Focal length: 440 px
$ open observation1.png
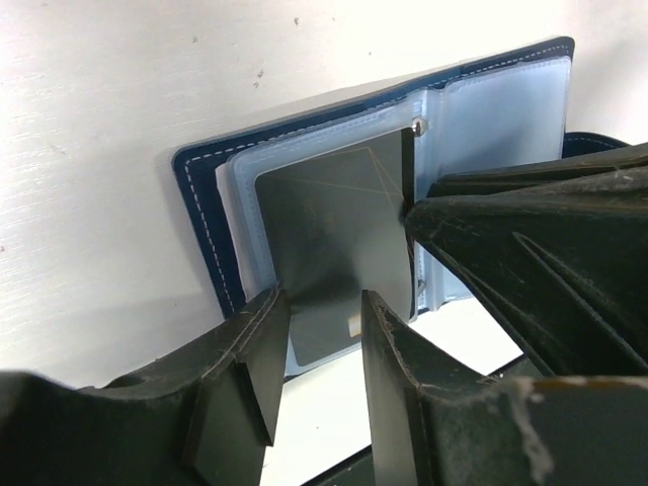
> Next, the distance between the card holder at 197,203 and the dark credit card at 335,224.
4.6 cm
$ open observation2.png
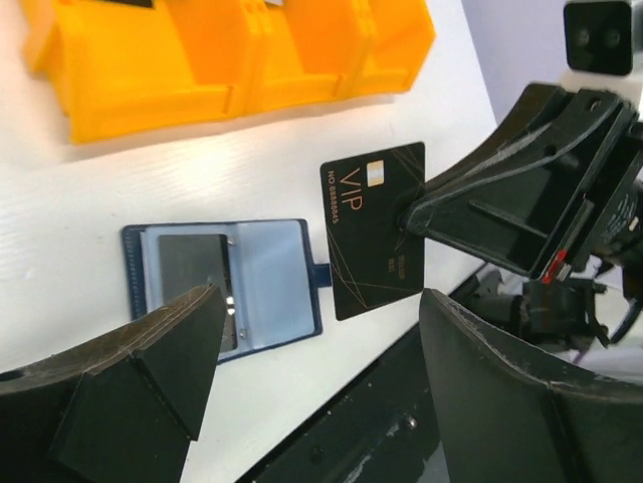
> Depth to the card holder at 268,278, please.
34.7 cm
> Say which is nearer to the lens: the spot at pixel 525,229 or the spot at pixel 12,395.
The spot at pixel 12,395
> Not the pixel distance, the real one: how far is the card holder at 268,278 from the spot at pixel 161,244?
8.8 cm
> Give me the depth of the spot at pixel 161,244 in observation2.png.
29.7 cm
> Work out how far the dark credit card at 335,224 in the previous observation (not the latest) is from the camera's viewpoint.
15.0 cm
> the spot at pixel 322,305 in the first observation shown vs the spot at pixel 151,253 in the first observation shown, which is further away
The spot at pixel 322,305 in the first observation shown
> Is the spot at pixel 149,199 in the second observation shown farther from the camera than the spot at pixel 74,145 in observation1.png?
Yes
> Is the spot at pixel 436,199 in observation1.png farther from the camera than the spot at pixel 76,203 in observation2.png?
No
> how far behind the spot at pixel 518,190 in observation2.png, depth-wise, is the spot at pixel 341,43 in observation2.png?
16.2 cm
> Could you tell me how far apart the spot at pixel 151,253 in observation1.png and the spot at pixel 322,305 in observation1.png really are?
6.4 cm
